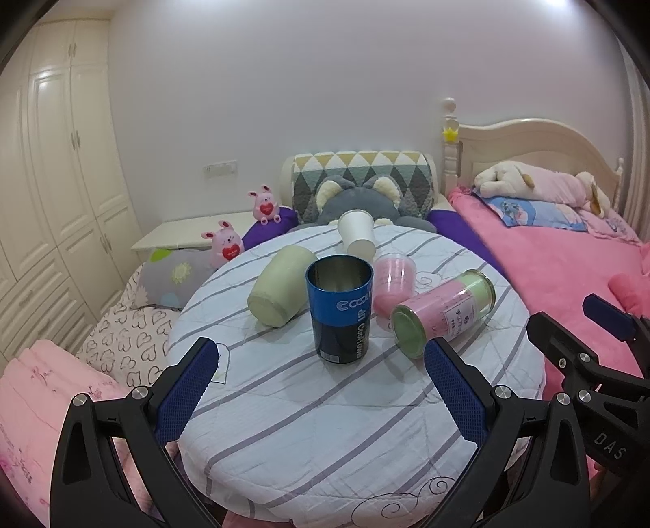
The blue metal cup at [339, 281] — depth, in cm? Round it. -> 27 cm
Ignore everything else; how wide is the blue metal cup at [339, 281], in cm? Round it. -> 6 cm
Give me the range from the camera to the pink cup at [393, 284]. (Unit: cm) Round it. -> 30 cm
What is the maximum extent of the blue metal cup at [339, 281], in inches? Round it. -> 5 in
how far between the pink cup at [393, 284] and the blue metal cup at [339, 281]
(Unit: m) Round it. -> 0.08 m
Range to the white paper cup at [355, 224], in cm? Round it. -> 44 cm
